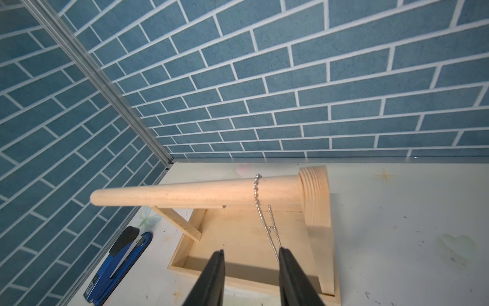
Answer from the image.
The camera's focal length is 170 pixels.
How far does the TCP still need to travel forward to reach the level of the pale wooden jewelry display stand seen at (x=228, y=228) in centimetres? Tell me briefly.
It's 22.2 centimetres.
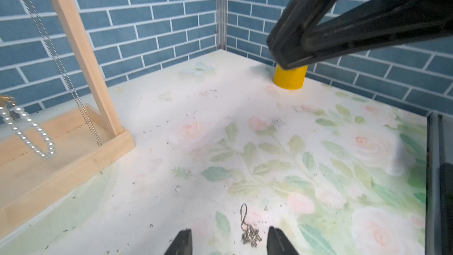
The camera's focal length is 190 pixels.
How far does the TCP still need to travel forward to reach the level of the jewelry display stand seen at (x=18, y=182) in centimetres? Tell me briefly.
It's 15.7 centimetres.
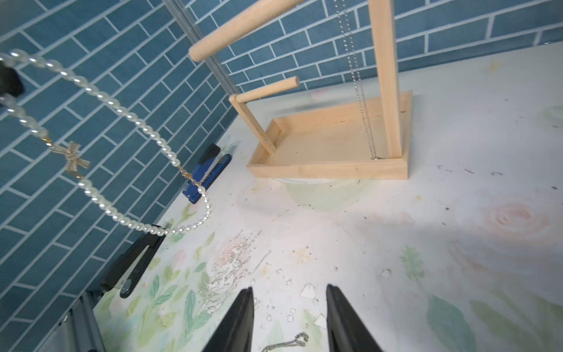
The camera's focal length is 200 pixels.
How far does the TCP still need to travel forward to reach the level of the pale wooden jewelry display stand seen at (x=313, y=144) in centimetres? Tell me briefly.
It's 35.7 centimetres.
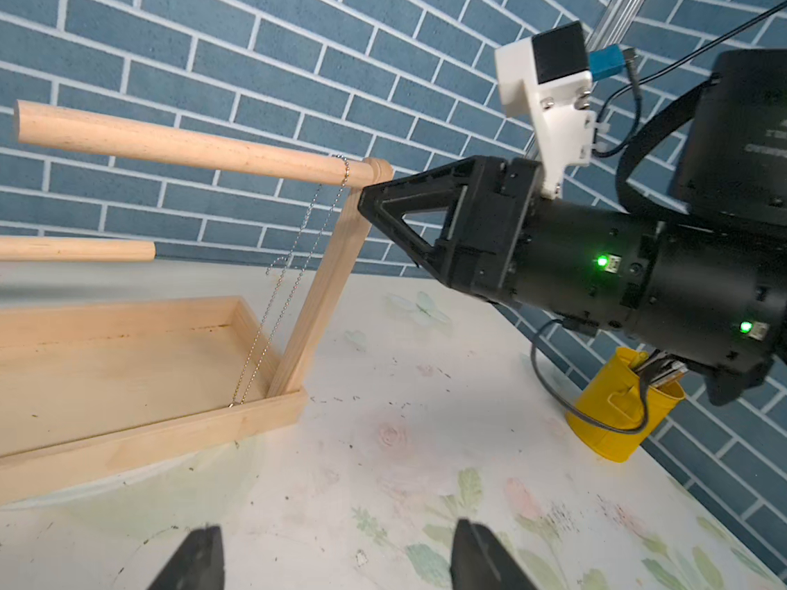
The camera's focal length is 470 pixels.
How far does the TCP still need to travel forward to reach the level of the pale wooden jewelry display stand seen at (x=24, y=401) in centimetres? Tell me briefly.
It's 21.7 centimetres.
